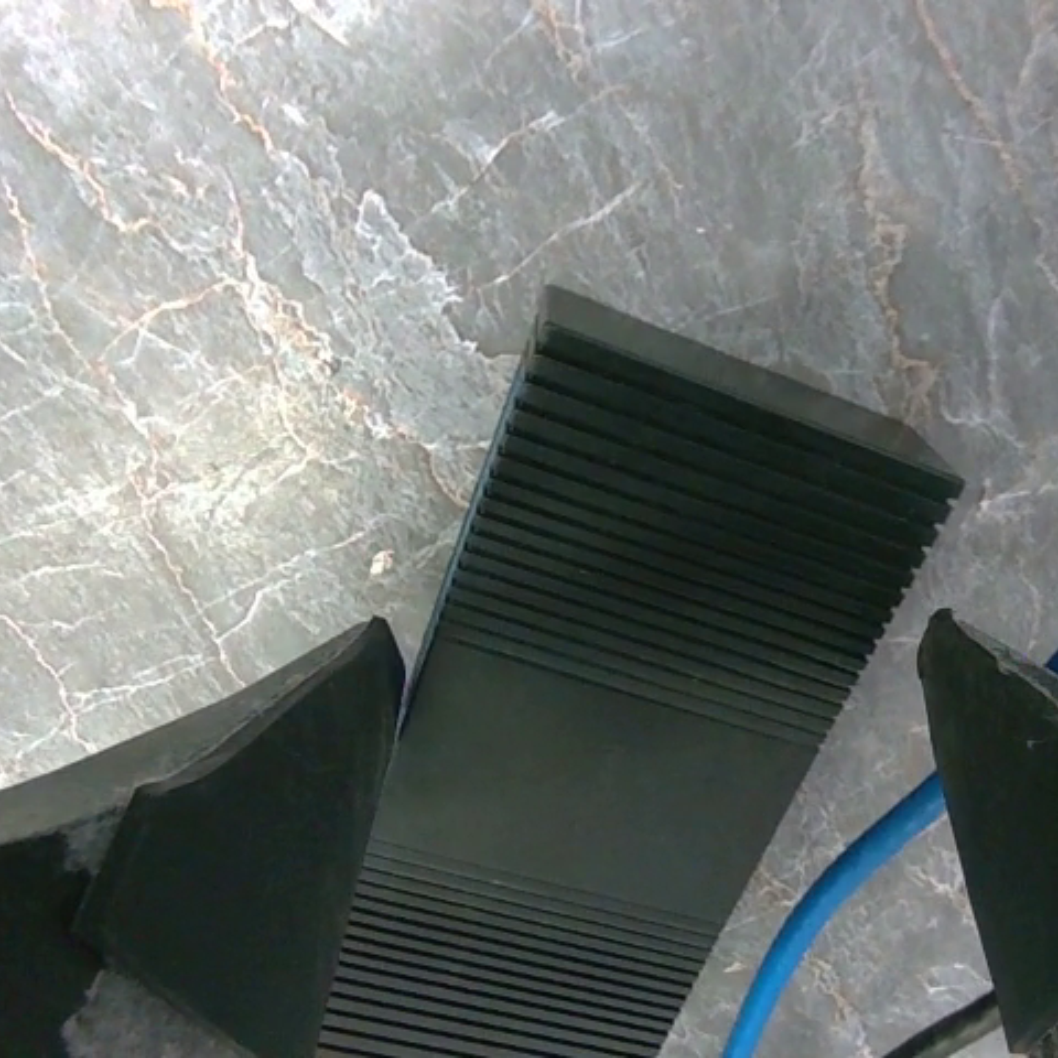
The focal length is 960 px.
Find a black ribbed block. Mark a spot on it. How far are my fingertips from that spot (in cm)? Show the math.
Where the fingertips would meet: at (659, 639), depth: about 15.0 cm
Black ribbed block: at (710, 508), depth: about 13.8 cm
Forward = object depth - fingertip depth = 13.8 - 15.0 = -1.2 cm
Right of the fingertips: about 0.7 cm
Down from the fingertips: about -2.0 cm
Distance = sqrt(forward^2 + right^2 + down^2) = sqrt((-1.2)^2 + 0.7^2 + (-2.0)^2) = 2.4 cm
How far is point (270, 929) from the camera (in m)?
0.100
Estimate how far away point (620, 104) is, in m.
0.141
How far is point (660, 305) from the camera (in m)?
0.152
